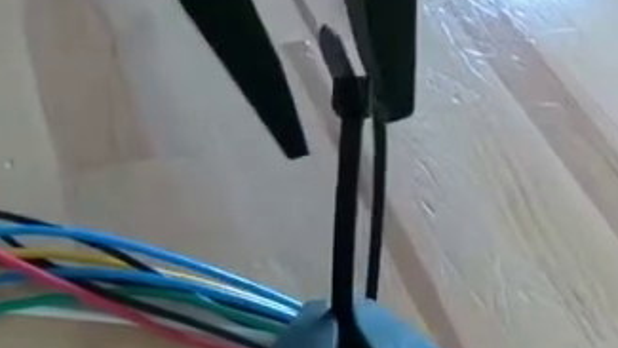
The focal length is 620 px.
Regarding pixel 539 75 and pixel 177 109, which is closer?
pixel 177 109

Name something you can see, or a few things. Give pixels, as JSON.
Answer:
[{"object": "cables", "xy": [59, 263]}]

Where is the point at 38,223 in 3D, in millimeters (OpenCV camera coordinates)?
(-76, 14, 169)

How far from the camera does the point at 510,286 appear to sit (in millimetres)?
198

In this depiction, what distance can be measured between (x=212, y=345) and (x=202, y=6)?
0.311ft

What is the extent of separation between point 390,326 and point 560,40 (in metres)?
0.240

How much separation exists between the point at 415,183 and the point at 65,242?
0.116 m

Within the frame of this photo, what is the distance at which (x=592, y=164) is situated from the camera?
0.244 metres

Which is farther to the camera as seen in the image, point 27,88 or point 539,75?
point 539,75

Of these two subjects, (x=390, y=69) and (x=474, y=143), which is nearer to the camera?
(x=390, y=69)

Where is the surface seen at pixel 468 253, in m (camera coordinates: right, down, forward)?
(0.052, 0.026, 0.201)

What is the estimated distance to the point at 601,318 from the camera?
19.9 centimetres

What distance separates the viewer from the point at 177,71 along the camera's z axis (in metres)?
0.221

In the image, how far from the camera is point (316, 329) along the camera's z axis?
0.291 ft

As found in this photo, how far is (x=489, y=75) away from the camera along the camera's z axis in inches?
10.34

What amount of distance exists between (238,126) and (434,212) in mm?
73

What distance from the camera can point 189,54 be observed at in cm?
22.8

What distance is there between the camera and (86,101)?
0.202m
